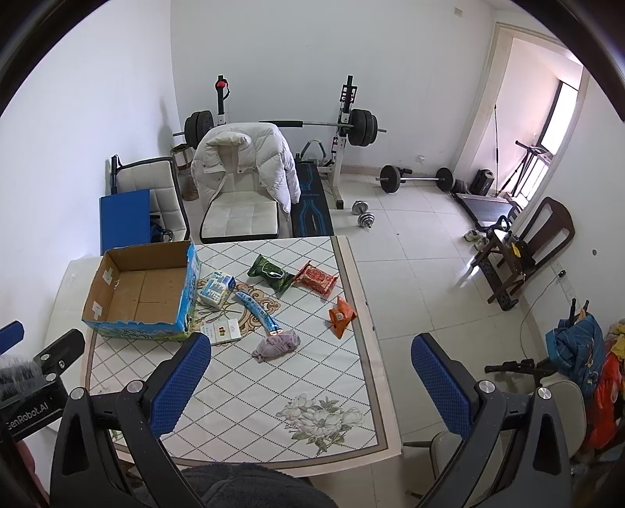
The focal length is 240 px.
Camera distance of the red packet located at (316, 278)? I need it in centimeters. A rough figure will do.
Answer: Roughly 68 cm.
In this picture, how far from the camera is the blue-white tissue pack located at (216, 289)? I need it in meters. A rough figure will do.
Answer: Roughly 0.61 m.
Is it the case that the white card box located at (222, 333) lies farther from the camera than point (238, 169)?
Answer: No.
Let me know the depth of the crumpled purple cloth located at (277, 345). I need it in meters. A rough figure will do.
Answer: Roughly 0.54 m.
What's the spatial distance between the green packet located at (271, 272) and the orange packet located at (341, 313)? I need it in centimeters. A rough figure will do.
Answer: Roughly 22 cm.
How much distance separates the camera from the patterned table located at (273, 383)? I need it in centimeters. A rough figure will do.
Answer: Roughly 52 cm.
